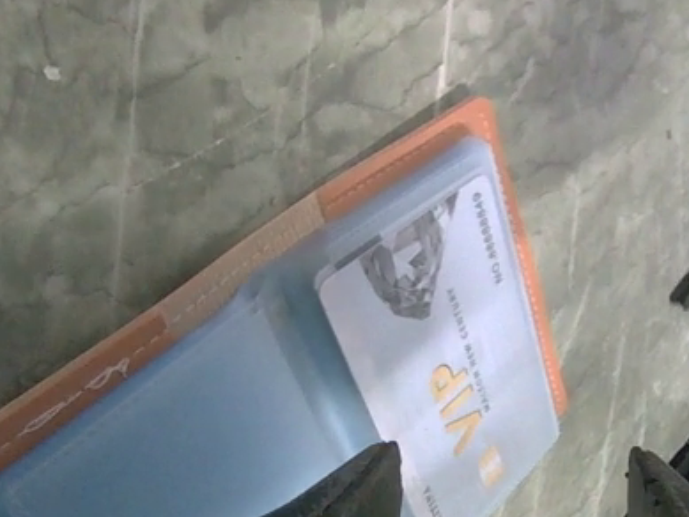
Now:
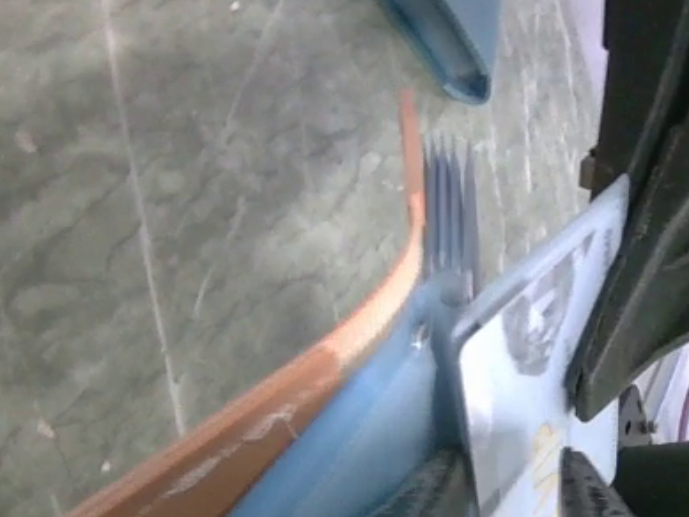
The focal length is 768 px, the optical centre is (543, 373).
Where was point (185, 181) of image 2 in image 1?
[491, 26]
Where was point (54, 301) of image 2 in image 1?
[349, 124]
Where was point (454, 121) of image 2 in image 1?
out of view
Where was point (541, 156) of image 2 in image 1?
out of view
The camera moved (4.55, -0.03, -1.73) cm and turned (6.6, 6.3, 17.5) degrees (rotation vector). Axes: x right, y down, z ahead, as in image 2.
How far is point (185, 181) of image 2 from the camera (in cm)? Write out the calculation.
In image 1: (491, 26)
Lens distortion: small
Without the rotation = (491, 26) rotated by (-6.6, -6.3, -17.5) degrees = (323, 164)
Shift in x = 323 - 185 = 138 px
Pixels from centre = 323 - 543 = -220 px
Depth = (focal length · move right - pixels from centre · move ahead) / shift = (768 · 4.55 - (-220) · (-1.73)) / 138 = (3494.4 - 380.6) / 138 = 3113.8 / 138 = 22.6 cm
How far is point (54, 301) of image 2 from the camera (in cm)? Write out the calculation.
In image 1: (349, 124)
Lens distortion: small
Without the rotation = (349, 124) rotated by (-6.6, -6.3, -17.5) degrees = (209, 292)
Shift in x = 209 - 54 = 155 px
Pixels from centre = 209 - 543 = -334 px
Depth = (focal length · move right - pixels from centre · move ahead) / shift = (768 · 4.55 - (-334) · (-1.73)) / 155 = (3494.4 - 577.82) / 155 = 2916.58 / 155 = 18.8 cm
